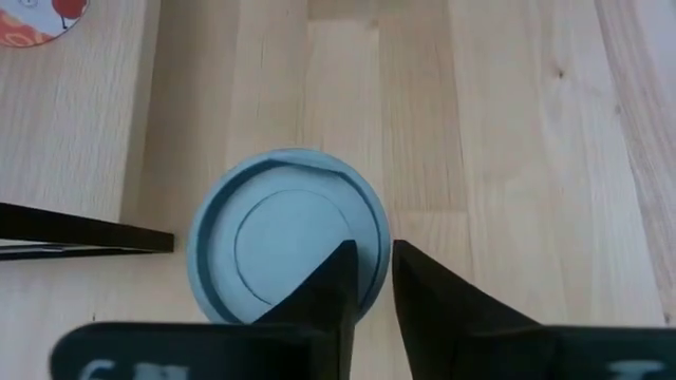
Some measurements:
Question: What's the z-distance of pixel (18, 118) from the camera? Round it.
Answer: 17 cm

Question: What's the z-distance of pixel (97, 46) from the camera? Round it.
Answer: 18 cm

Question: What's the z-distance of pixel (540, 295) from the camera? Round it.
Answer: 19 cm

Question: What's the z-distance of pixel (645, 315) from the camera? Round it.
Answer: 18 cm

Question: What's the z-distance of pixel (241, 253) from the camera? Round it.
Answer: 12 cm

Question: What's the z-distance of pixel (295, 176) from the camera? Round it.
Answer: 13 cm

Question: What depth would a depth sensor at the camera report for pixel (451, 212)? Round it.
Answer: 20 cm

